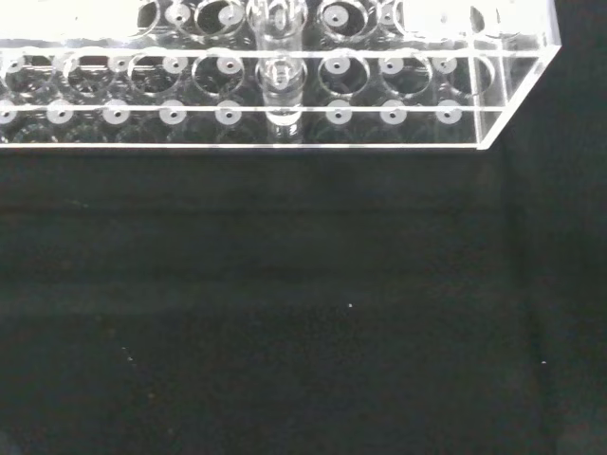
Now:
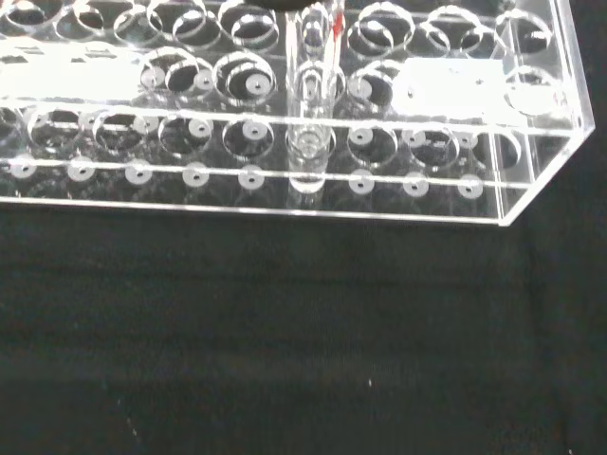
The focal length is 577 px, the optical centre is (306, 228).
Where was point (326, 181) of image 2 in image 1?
[303, 113]
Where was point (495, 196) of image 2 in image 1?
[474, 121]
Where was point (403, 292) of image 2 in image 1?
[382, 219]
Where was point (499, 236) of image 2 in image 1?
[478, 160]
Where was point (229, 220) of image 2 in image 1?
[210, 156]
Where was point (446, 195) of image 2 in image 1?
[425, 122]
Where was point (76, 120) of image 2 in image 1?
[50, 64]
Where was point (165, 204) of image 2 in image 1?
[147, 143]
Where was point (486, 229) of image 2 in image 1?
[465, 154]
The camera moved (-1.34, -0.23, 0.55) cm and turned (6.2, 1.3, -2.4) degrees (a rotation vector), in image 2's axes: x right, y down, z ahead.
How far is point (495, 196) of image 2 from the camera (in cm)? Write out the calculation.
Same point in image 1: (474, 121)
Lens distortion: small
With the camera's turn undone = (474, 121) rotated by (-6.2, -1.3, 2.4) degrees = (461, 192)
Shift in x = 461 - 495 = -34 px
Pixels from centre = 461 - 306 = 155 px
Depth = (focal length * move right - pixels from centre * move ahead) / shift = (577 * (-1.34) - 155 * 0.55) / (-34) = (-773.18 - 85.25) / (-34) = -858.43 / (-34) = 25.2 cm
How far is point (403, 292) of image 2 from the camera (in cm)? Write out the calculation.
Same point in image 1: (382, 219)
Lens distortion: small
With the camera's turn undone = (382, 219) rotated by (-6.2, -1.3, 2.4) degrees = (368, 284)
Shift in x = 368 - 403 = -35 px
Pixels from centre = 368 - 306 = 62 px
Depth = (focal length * move right - pixels from centre * move ahead) / shift = (577 * (-1.34) - 62 * 0.55) / (-35) = (-773.18 - 34.1) / (-35) = -807.28 / (-35) = 23.1 cm
